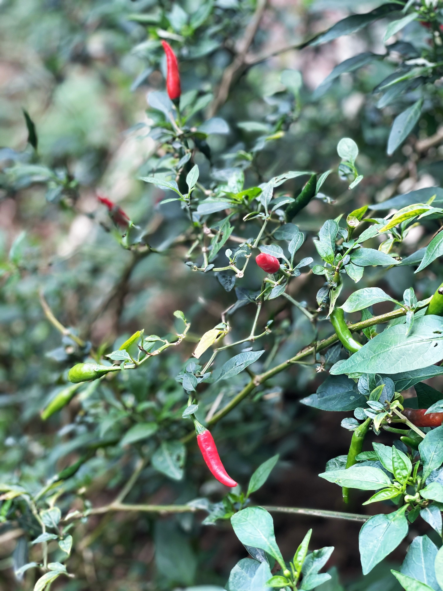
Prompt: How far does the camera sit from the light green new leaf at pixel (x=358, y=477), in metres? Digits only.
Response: 0.389

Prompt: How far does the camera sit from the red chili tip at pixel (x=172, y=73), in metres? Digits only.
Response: 0.498

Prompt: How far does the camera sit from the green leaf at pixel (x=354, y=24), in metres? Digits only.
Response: 0.528

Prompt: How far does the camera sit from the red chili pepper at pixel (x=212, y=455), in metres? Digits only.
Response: 0.429

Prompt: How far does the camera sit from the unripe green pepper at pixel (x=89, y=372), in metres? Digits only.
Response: 0.413

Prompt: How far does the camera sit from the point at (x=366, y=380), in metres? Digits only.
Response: 0.408

